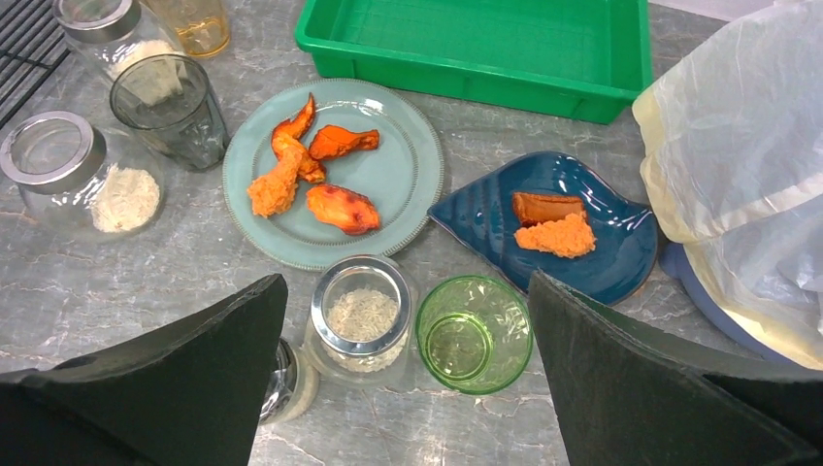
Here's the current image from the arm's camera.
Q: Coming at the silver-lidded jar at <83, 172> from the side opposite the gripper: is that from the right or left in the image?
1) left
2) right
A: 1
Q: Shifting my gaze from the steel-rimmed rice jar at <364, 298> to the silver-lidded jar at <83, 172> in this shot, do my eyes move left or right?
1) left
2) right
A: 1
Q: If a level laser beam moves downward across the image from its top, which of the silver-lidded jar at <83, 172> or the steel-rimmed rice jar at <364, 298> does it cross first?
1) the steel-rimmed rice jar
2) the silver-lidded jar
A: 2
